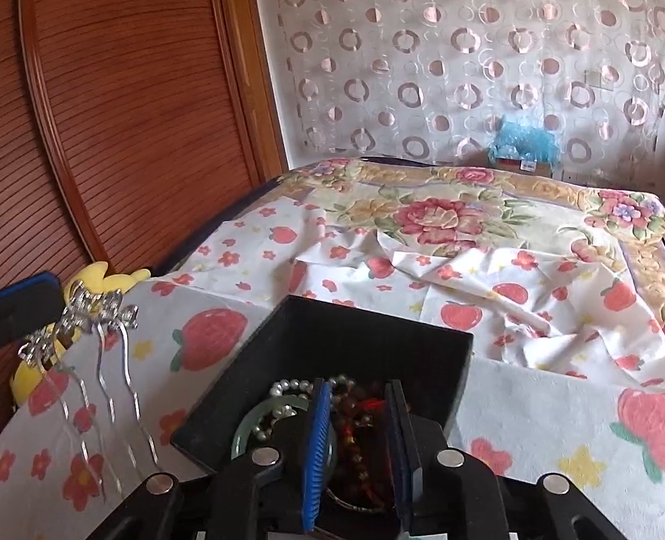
What is the distance between the camera and pixel (638, 327)? Use a full sentence. The range from the camera to pixel (638, 327) is 0.411 m.
Find the distance between pixel (610, 442) and the camera. Use a full sentence. Pixel (610, 442) sits 0.147 m from the camera.
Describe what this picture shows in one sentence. A gripper reaches into an open black box holding beads and a bangle, on a bed covered with strawberry-and-flower-print fabric, with silver hair ornaments to the left.
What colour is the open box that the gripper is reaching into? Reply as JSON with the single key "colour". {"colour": "black"}
The black open jewelry box at (359, 343) is how far from the camera? Use a full sentence. The distance from the camera to the black open jewelry box at (359, 343) comes out to 0.219 m.
